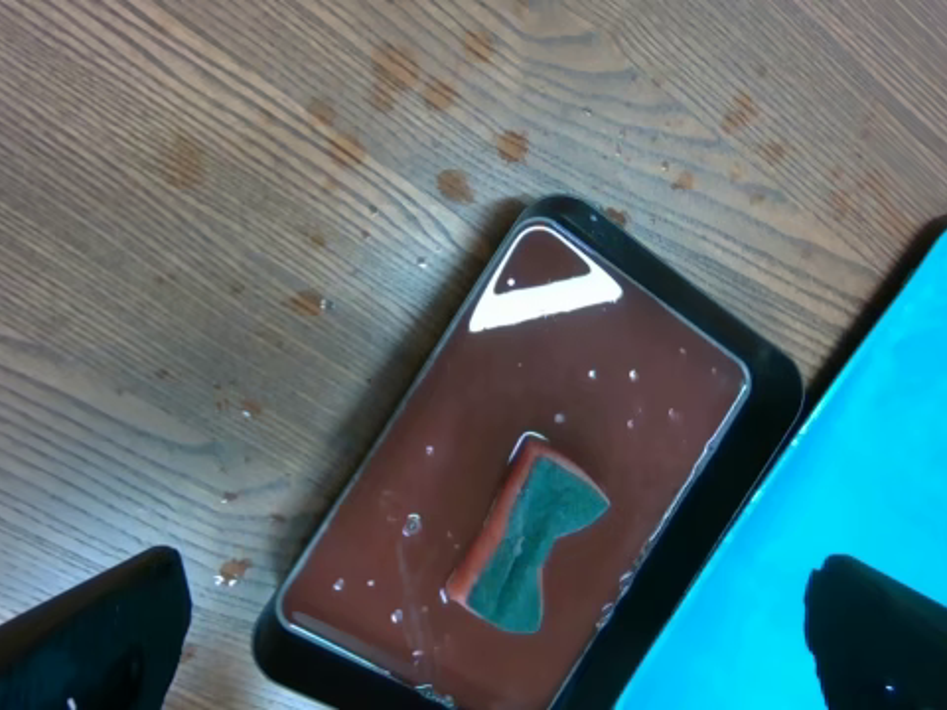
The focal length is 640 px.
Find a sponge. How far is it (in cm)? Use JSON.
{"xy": [547, 503], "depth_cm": 34.7}
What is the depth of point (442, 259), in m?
0.332
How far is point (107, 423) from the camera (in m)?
0.304
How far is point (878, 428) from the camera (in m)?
0.404
